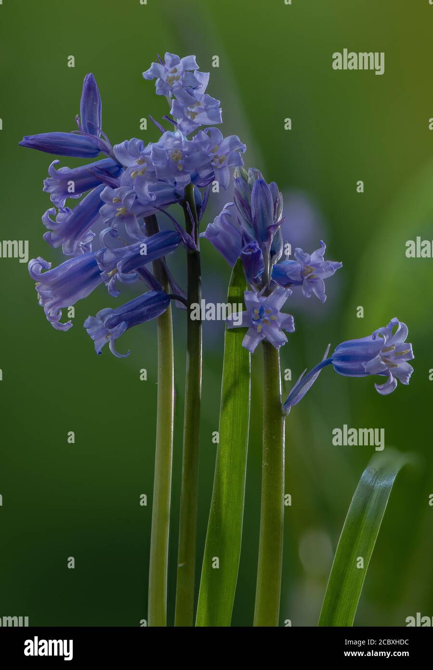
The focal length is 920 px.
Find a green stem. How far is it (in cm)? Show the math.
Pixel: (188, 435)
Edge pixels: (185, 623), (191, 184)
Size in the image = sqrt((191 - 185)^2 + (623 - 184)^2) = 439 px
Physical size: about 9.6 cm
Depth = focal length * physical size / size in the image = 920 * 9.6 / 439 = 20.1 cm
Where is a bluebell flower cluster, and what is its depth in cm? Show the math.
Pixel: (126, 197)
Edge pixels: (62, 329), (193, 58)
Size in the image = sqrt((193 - 62)^2 + (329 - 58)^2) = 301 px
Physical size: about 6.5 cm
Depth = focal length * physical size / size in the image = 920 * 6.5 / 301 = 19.9 cm
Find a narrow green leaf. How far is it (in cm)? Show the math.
Pixel: (228, 476)
Edge pixels: (217, 623), (239, 259)
Size in the image = sqrt((239 - 217)^2 + (623 - 259)^2) = 365 px
Physical size: about 8.3 cm
Depth = focal length * physical size / size in the image = 920 * 8.3 / 365 = 20.9 cm
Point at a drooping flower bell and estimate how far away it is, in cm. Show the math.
Pixel: (364, 360)
Edge pixels: (283, 406), (410, 344)
Size in the image = sqrt((410 - 283)^2 + (406 - 344)^2) = 141 px
Physical size: about 3.2 cm
Depth = focal length * physical size / size in the image = 920 * 3.2 / 141 = 20.9 cm
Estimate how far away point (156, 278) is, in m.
0.210
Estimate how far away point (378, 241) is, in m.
0.296
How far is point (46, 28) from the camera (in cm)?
28.6
